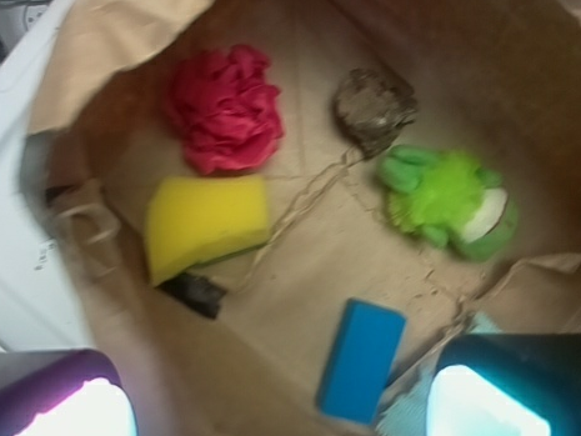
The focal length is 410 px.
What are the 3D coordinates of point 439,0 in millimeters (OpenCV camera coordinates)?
(63, -92, 175)

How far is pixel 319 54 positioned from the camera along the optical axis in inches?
8.48

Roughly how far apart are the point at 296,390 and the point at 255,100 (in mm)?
147

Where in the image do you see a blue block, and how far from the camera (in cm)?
(361, 359), 21.2 cm

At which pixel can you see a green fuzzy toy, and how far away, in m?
(446, 199), 0.190 m

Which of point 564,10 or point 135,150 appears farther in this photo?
point 135,150

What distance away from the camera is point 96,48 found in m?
0.087

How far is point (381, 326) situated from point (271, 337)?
0.057 m

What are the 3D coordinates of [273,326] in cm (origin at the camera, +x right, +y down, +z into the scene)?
(-0.9, 5.7, 21.5)

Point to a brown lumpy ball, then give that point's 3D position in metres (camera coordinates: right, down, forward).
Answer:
[375,109], at (0.038, -0.048, 0.187)

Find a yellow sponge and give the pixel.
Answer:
(206, 222)

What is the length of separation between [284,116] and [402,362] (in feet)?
0.477

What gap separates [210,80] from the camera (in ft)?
0.600

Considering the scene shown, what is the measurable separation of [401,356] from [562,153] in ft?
0.429

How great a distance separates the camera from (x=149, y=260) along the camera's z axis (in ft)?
0.587

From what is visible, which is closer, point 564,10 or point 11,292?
point 564,10

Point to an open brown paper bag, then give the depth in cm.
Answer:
(511, 38), 16.8 cm

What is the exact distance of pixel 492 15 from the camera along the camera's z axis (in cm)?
16.4

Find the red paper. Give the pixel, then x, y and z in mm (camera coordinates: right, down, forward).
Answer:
[225,109], at (-28, -47, 177)

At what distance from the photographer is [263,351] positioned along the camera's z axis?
0.698 ft

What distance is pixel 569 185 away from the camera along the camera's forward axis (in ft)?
0.699

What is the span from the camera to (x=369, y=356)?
21.2 centimetres
